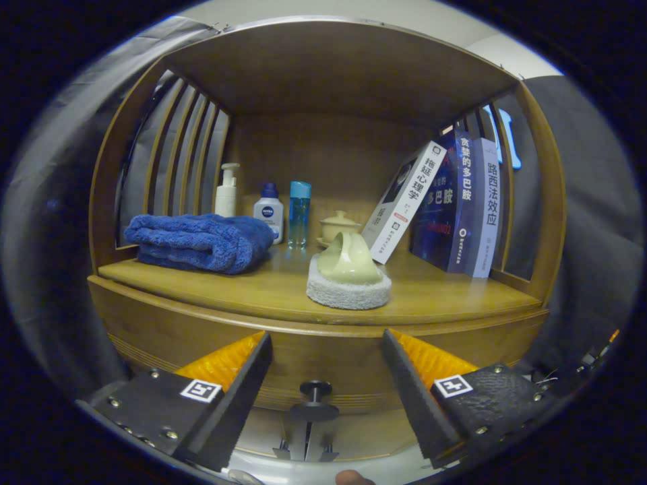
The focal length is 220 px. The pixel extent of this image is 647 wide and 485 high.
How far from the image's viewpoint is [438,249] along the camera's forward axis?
0.333m

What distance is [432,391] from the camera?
0.206ft

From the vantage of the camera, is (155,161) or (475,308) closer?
(475,308)

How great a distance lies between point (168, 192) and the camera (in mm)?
284

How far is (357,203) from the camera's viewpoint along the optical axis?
0.487 m

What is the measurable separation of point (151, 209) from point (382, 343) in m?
0.345

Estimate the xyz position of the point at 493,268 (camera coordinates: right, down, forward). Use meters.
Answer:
(0.258, 0.042, 0.260)

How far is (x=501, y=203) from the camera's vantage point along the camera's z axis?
246 mm

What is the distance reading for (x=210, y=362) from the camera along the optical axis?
0.293ft

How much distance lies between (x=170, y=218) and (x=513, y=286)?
1.503ft

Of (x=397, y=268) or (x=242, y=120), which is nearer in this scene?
(x=397, y=268)

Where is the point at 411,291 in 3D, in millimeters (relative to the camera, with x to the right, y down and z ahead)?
(91, 57, 210)

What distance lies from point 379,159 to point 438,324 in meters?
0.439

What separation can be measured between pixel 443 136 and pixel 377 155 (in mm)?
187

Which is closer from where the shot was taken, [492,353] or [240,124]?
[492,353]

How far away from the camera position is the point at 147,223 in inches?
8.03

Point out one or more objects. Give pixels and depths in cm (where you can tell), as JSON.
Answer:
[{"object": "countertop", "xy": [268, 289], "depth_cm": 18.8}, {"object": "pale green cup", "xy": [349, 259], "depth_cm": 17.6}, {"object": "dark drawer knob", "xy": [315, 399]}]

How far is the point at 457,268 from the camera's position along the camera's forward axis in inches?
11.49
